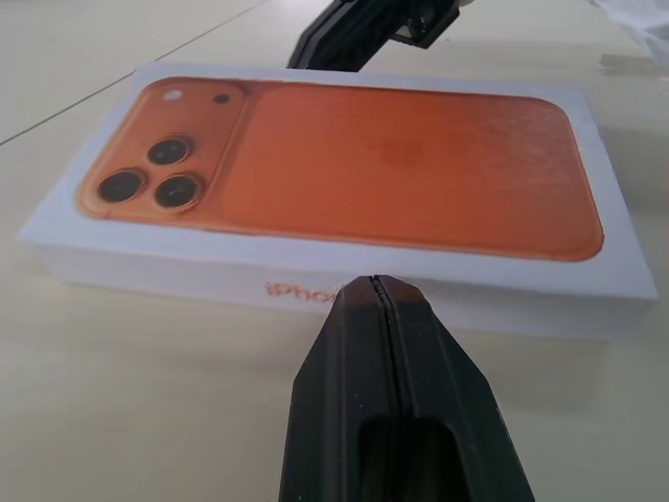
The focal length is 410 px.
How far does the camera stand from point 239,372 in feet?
0.355

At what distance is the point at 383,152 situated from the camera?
0.130 m

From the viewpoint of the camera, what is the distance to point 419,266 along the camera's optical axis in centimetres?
10.2

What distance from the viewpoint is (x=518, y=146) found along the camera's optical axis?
0.131 meters

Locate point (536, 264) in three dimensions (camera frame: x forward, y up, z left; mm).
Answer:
(103, -3, -51)

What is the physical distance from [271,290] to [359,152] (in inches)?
2.04

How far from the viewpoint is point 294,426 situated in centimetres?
6.1

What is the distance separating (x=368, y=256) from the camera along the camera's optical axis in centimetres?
10.5

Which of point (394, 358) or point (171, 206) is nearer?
point (394, 358)

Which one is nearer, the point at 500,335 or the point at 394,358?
the point at 394,358

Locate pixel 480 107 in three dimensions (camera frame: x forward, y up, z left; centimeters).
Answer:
(14.7, 5.3, -5.2)

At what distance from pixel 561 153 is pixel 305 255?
8.9cm

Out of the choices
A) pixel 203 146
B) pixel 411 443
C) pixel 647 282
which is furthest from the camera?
pixel 203 146

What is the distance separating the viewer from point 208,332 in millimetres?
117

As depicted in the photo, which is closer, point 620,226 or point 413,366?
point 413,366

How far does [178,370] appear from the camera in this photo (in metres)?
0.110

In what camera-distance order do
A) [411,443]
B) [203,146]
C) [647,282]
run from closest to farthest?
[411,443]
[647,282]
[203,146]

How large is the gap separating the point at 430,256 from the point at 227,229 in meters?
0.057

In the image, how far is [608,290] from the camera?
9.9 cm

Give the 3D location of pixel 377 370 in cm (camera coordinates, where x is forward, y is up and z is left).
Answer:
(6.3, -1.8, -0.7)

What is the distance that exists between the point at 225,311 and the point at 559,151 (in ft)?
0.379

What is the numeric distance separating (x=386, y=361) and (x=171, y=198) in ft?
0.308
